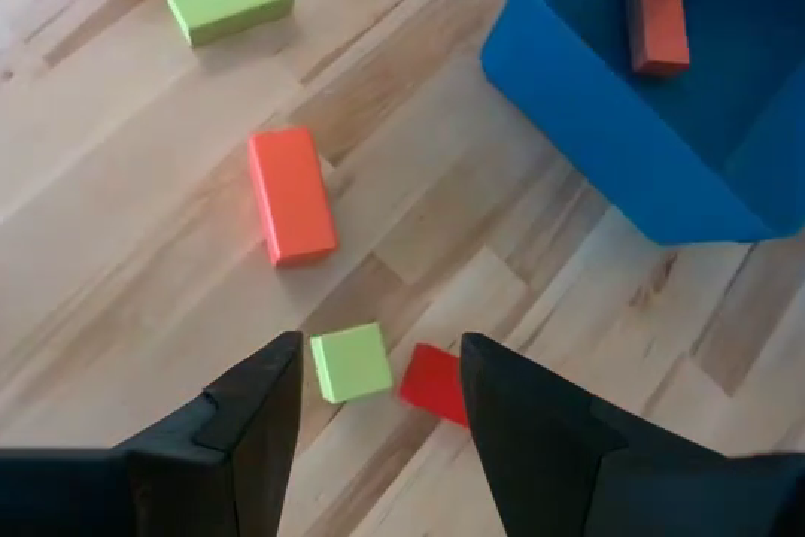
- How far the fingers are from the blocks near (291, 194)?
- Approximately 0.128 metres.
